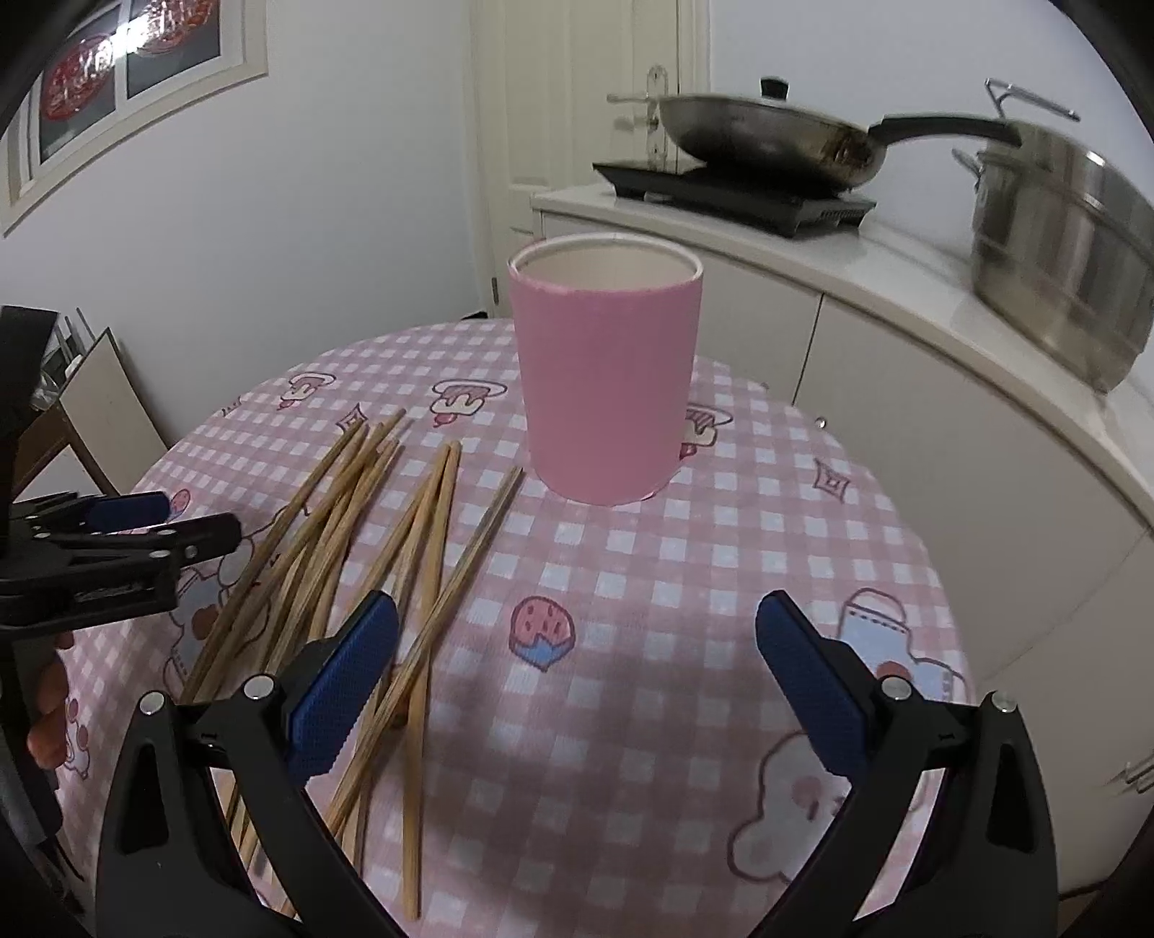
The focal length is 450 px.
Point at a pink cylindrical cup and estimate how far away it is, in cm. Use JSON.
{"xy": [606, 311], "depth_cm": 16.5}
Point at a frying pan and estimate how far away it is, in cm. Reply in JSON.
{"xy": [779, 138], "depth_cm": 34.0}
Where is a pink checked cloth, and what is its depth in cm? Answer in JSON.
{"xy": [627, 776], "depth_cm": 14.3}
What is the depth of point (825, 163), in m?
0.347
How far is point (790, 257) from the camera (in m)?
0.350
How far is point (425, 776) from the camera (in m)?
0.142
